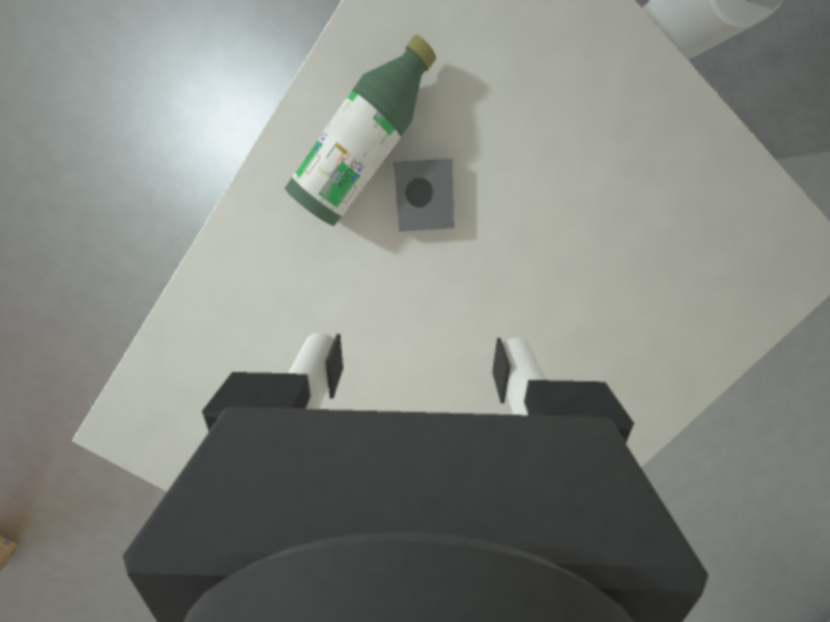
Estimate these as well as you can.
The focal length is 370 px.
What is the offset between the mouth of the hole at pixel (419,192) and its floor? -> 17mm
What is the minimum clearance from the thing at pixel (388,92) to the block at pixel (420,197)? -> 10mm
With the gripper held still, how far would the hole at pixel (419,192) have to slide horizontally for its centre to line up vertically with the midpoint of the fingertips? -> 75mm
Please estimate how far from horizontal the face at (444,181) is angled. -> 0°
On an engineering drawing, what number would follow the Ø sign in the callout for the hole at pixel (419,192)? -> 33mm
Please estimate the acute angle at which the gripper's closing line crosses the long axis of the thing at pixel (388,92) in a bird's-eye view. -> 52°
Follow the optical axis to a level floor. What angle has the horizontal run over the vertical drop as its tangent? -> 15°
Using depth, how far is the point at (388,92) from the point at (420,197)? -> 116mm
